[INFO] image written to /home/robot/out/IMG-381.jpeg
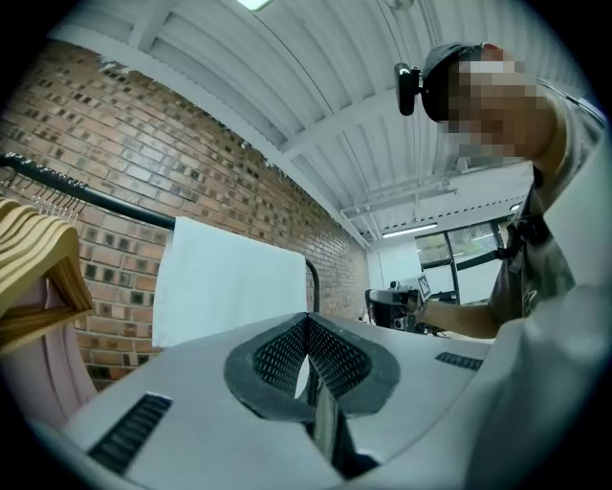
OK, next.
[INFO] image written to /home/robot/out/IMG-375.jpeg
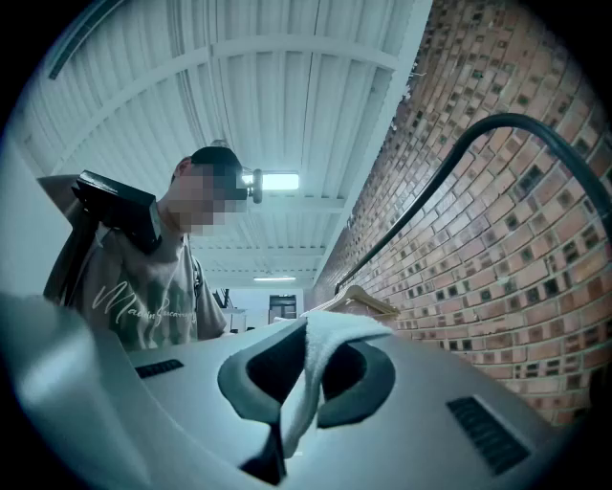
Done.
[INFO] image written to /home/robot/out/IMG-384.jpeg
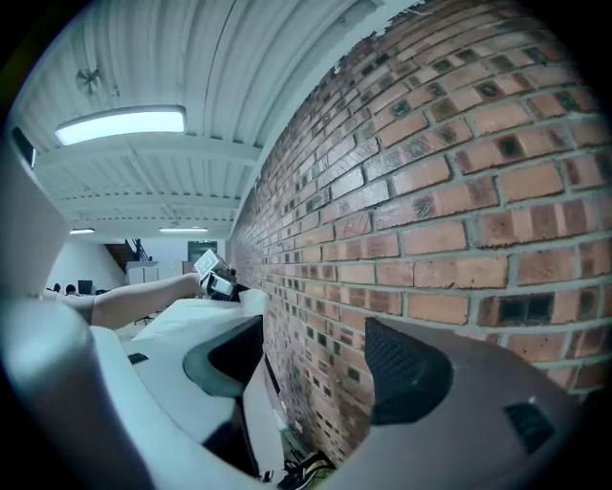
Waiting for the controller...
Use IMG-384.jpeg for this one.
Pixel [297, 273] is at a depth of 0.6 m.
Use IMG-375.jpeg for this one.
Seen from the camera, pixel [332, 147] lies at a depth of 1.4 m.
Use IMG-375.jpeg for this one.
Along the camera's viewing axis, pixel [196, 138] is 1.1 m out.
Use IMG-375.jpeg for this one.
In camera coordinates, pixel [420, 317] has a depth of 0.6 m.
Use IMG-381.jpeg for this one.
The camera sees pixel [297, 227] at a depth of 1.3 m.
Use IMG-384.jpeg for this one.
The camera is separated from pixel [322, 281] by 0.5 m.
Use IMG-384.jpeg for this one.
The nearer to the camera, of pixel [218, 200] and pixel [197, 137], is pixel [197, 137].
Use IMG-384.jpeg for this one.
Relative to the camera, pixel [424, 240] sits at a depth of 0.2 m.
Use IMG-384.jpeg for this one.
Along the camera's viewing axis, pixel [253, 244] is 1.3 m out.
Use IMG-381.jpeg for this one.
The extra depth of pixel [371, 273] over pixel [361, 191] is 1.4 m.
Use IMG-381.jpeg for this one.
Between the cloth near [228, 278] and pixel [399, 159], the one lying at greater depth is pixel [399, 159].
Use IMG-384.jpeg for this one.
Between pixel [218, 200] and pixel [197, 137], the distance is 1.6 m.
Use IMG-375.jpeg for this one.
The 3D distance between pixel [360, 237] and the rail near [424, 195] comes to 1.2 m.
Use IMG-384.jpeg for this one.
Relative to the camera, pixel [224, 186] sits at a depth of 2.1 m.
